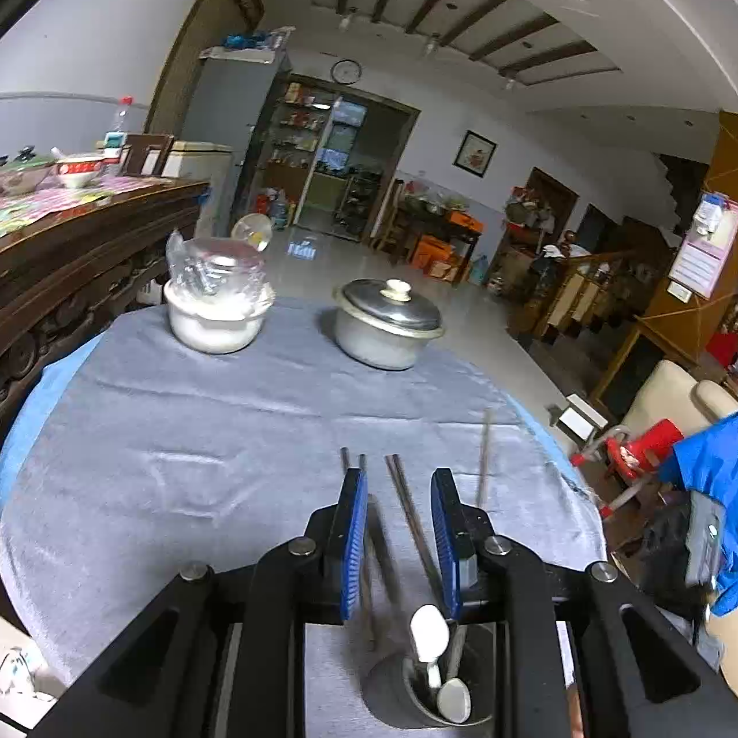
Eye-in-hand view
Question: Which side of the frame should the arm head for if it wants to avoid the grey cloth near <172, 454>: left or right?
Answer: Right

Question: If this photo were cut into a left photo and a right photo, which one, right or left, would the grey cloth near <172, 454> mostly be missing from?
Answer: Right

